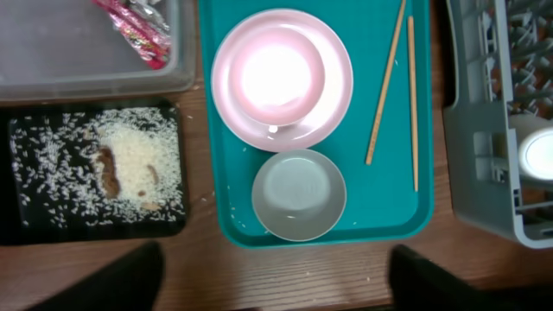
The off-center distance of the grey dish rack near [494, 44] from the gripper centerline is 9 inches to the right.
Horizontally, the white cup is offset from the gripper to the right.
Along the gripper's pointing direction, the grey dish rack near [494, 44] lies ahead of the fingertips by 10 inches.
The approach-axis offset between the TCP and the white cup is 9 inches.
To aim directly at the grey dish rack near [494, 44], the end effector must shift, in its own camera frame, up.
